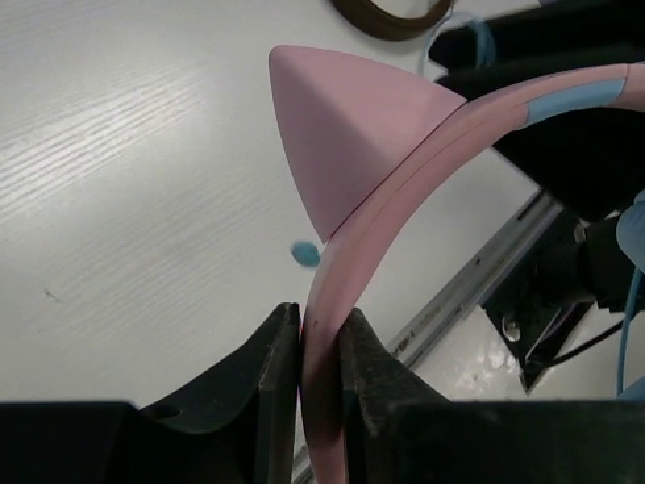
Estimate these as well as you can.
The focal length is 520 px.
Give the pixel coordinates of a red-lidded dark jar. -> not in view
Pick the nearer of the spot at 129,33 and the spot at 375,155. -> spot at 375,155
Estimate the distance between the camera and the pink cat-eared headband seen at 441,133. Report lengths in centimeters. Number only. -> 11.6
